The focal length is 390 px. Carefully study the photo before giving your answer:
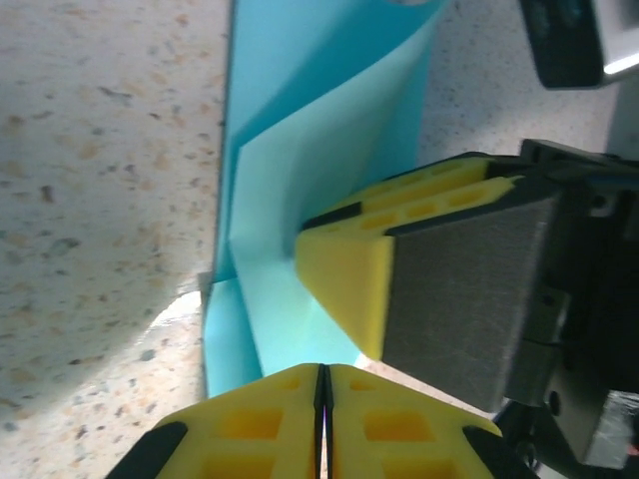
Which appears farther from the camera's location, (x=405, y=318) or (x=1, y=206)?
(x=405, y=318)

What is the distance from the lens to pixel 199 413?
6.6 cm

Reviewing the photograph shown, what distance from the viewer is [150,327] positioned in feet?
0.34

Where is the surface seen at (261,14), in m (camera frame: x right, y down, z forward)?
(-0.016, -0.062, 0.106)

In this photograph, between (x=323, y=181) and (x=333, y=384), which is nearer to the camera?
(x=333, y=384)

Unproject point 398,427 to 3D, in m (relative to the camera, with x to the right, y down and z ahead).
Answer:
(0.015, 0.035, 0.071)

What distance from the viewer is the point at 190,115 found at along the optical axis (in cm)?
9.9

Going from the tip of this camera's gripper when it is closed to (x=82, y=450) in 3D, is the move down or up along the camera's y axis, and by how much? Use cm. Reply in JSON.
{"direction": "down", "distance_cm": 2.0}

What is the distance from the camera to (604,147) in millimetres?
386

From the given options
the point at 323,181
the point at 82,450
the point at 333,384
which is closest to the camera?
the point at 333,384

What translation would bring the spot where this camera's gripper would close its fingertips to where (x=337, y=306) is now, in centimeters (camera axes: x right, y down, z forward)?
(0.4, -1.5, 1.6)

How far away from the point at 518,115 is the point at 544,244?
182 millimetres

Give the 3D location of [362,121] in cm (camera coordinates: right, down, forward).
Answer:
(1.6, -4.3, 14.1)

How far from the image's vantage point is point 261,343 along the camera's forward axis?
0.13 meters

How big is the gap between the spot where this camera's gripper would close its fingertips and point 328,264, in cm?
3.1

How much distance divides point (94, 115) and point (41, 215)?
24 mm

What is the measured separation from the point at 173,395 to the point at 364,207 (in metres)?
0.08

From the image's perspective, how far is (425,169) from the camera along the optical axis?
13.7 centimetres

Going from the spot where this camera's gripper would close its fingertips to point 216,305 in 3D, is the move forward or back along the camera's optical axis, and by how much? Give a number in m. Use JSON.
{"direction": "forward", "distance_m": 0.023}

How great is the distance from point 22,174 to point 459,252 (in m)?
0.10

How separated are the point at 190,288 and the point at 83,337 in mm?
28

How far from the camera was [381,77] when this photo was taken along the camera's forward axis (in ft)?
0.47

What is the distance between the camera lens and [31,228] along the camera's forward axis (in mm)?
81

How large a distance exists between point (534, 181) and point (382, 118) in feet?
0.23

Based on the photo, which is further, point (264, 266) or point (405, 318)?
point (264, 266)

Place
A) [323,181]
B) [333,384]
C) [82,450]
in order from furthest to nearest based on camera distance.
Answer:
[323,181], [82,450], [333,384]

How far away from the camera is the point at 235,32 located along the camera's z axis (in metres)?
0.10
